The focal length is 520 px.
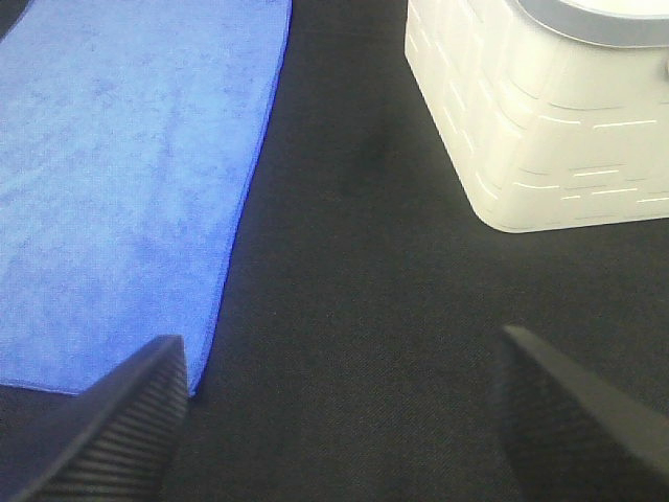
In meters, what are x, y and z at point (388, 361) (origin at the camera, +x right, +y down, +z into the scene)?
(0.039, 0.093, 0.380)

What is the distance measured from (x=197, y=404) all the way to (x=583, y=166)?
323 millimetres

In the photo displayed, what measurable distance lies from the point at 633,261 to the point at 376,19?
0.433 metres

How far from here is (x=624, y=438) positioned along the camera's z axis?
0.073 metres

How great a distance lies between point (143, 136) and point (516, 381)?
19.52 inches

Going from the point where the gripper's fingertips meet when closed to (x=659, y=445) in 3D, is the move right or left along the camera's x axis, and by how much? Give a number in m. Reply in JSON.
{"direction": "right", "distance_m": 0.044}

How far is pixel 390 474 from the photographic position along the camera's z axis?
33.1cm

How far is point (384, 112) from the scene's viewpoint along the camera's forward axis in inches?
22.14

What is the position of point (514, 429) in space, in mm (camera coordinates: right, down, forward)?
(37, 40, 108)

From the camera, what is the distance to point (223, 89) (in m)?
0.581

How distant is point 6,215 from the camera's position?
0.457 m

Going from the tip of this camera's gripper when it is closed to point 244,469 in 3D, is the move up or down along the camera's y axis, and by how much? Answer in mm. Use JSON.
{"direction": "down", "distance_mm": 117}

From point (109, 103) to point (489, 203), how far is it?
0.404 m

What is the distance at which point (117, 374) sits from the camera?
0.096 meters

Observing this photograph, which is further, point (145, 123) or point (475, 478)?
point (145, 123)

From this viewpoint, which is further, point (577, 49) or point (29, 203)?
point (29, 203)

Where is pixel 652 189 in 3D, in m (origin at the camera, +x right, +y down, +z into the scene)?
(0.255, -0.035, 0.424)

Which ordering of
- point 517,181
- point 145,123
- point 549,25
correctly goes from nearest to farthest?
point 549,25, point 517,181, point 145,123

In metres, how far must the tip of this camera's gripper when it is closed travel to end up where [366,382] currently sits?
0.261

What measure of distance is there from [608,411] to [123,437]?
78mm

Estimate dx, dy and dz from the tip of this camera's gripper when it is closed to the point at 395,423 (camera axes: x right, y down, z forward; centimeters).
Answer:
(4.0, 9.6, 23.1)

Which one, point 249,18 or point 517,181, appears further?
point 249,18

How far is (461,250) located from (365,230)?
0.275 feet

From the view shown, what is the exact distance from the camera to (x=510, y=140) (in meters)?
0.379

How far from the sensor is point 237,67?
60.7 centimetres

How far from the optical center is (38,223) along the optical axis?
0.453 meters

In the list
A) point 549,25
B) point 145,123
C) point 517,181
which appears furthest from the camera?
point 145,123
